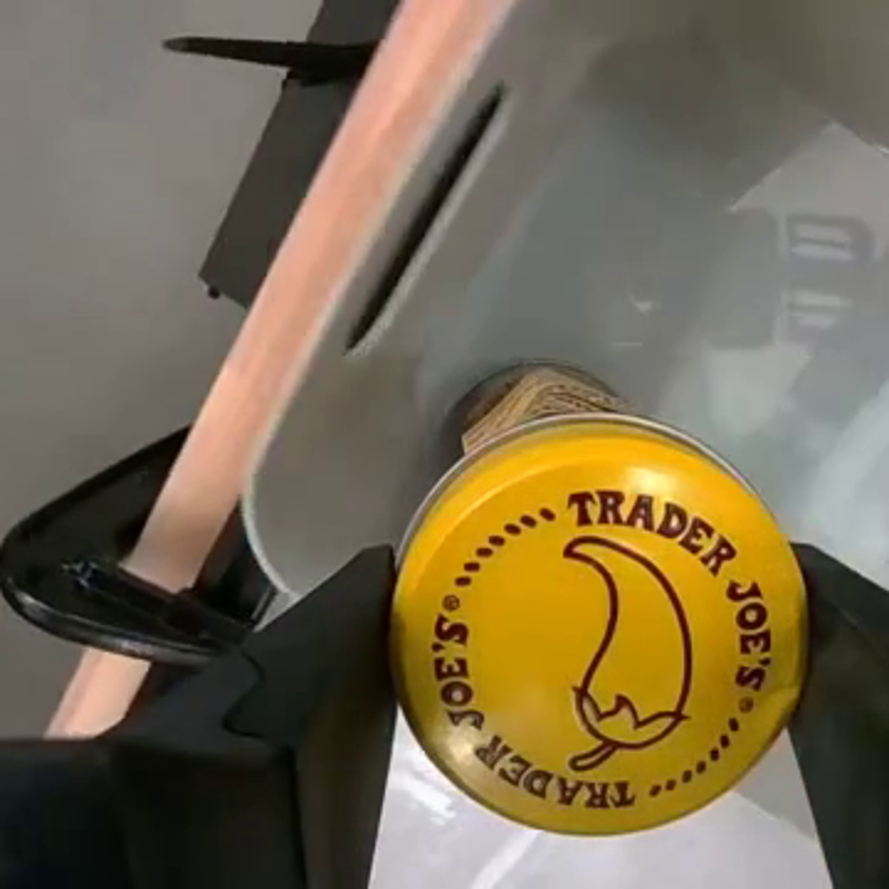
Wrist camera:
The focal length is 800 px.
How wide does the yellow-lidded jar at (601, 648) measure? (Unit: millimetres) No need to be exact. Tell me briefly. -> I'd say 45 mm.
How far from the camera would you say the yellow-lidded jar at (601, 648) is? (Unit: millimetres) No need to be exact. Tell me briefly. -> The depth is 83 mm.
